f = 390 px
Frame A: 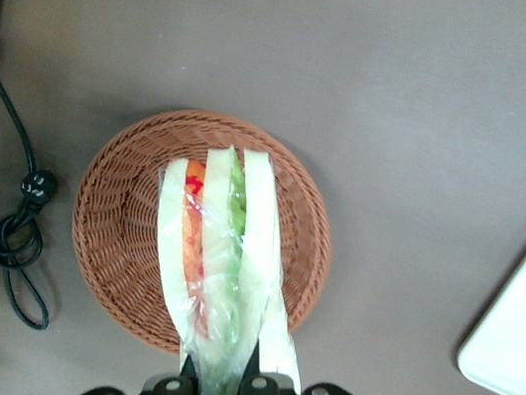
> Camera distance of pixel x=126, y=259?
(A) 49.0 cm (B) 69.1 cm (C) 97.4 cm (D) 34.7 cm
A
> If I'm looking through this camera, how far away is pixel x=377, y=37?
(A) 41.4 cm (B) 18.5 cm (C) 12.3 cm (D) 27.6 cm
A
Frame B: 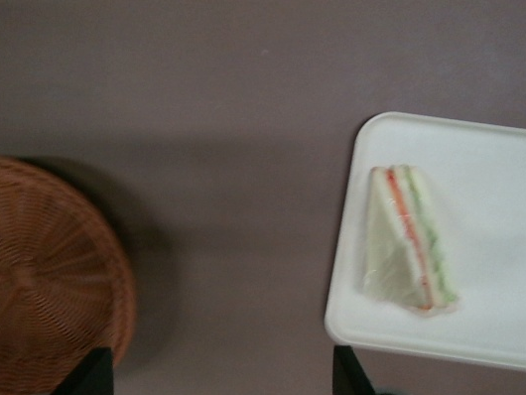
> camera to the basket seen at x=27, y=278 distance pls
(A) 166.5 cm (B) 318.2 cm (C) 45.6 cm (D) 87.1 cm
C
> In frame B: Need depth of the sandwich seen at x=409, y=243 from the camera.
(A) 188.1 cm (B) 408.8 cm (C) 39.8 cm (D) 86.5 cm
C
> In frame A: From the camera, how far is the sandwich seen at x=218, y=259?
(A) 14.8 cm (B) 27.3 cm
A
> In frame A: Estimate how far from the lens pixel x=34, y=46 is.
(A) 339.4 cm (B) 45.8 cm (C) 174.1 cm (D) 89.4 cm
B
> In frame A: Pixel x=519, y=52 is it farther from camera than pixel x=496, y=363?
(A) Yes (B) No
B
